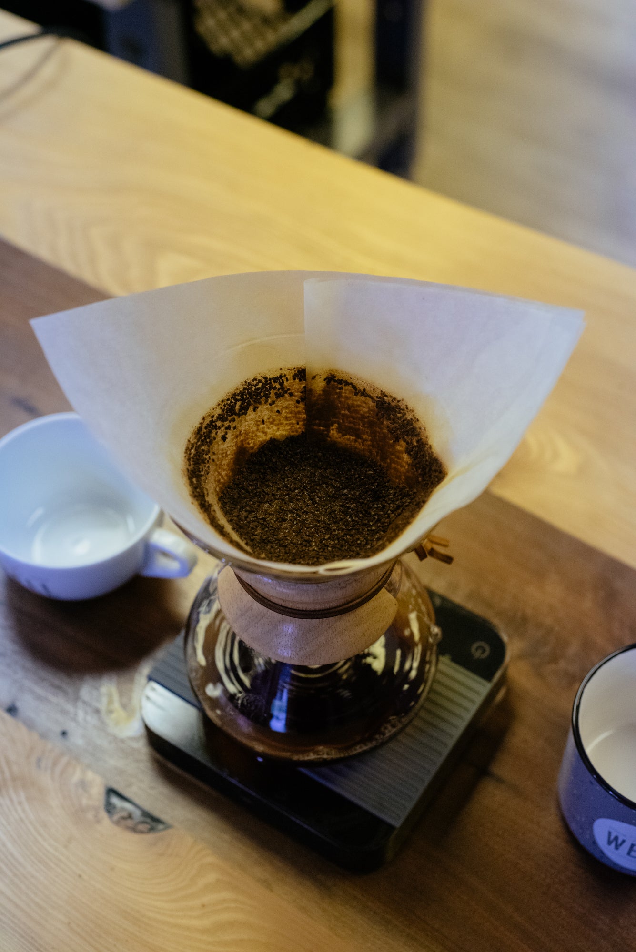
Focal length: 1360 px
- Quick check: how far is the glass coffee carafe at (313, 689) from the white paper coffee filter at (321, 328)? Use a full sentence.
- The Euclidean distance from the glass coffee carafe at (313, 689) to the white paper coffee filter at (321, 328) measures 17.7 cm.
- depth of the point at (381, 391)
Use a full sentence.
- The point at (381, 391) lies at roughly 60.3 cm from the camera.
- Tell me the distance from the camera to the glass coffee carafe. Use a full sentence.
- Measured from the camera, the glass coffee carafe is 65.7 cm away.
